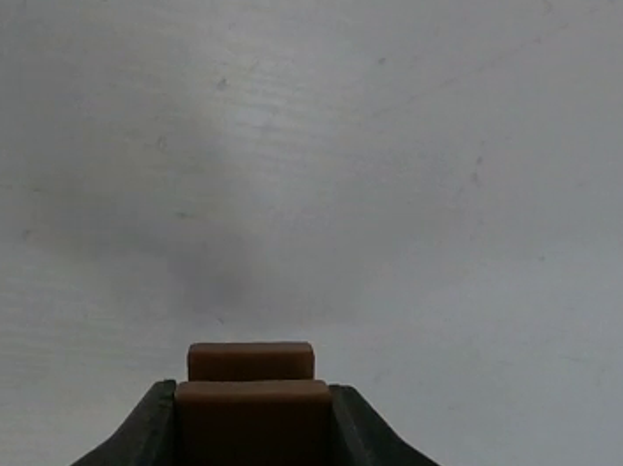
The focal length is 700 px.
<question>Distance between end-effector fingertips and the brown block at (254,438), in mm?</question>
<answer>24 millimeters, roughly.</answer>
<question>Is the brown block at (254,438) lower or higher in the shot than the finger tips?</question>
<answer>In the shot, the brown block at (254,438) appears lower than the finger tips.</answer>
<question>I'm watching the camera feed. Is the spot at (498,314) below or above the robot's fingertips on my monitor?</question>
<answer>The spot at (498,314) appears above the robot's fingertips in the 2D image.</answer>
